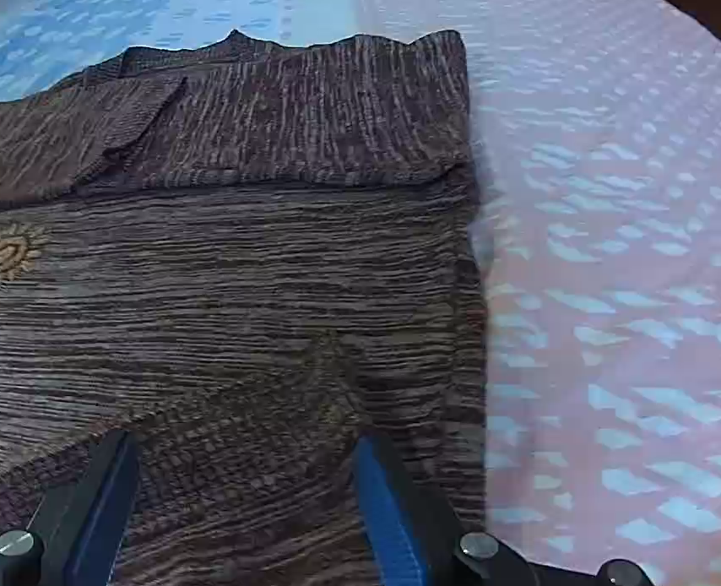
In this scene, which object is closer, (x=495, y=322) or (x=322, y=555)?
(x=322, y=555)

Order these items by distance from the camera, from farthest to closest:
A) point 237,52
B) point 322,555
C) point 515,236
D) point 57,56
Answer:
point 57,56 → point 237,52 → point 515,236 → point 322,555

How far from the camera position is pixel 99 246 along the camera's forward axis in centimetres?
24.6

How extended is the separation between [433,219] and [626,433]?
122 millimetres

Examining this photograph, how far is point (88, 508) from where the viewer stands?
71 mm

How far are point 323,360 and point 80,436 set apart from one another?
9.8cm

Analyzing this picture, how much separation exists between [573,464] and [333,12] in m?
0.435

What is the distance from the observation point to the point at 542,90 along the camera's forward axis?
307 millimetres

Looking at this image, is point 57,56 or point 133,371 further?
point 57,56

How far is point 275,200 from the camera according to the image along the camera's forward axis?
0.255 m

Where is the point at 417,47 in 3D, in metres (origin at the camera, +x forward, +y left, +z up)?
(0.339, -0.047, 0.171)

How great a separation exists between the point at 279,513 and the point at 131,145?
0.829 ft

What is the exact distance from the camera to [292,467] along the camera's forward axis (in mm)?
155

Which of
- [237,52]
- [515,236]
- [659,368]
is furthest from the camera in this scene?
[237,52]

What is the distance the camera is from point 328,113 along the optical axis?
0.972ft

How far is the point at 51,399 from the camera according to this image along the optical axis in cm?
18.4

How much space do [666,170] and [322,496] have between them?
0.243 metres

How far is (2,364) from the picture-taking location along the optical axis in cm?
19.8

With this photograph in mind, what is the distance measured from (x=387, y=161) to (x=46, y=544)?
0.231 metres

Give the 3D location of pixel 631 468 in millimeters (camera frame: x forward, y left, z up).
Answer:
(154, -96, -57)

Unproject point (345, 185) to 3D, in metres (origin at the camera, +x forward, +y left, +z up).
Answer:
(0.256, 0.006, 0.053)

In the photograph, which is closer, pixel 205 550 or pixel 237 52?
pixel 205 550

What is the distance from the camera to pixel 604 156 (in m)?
0.256
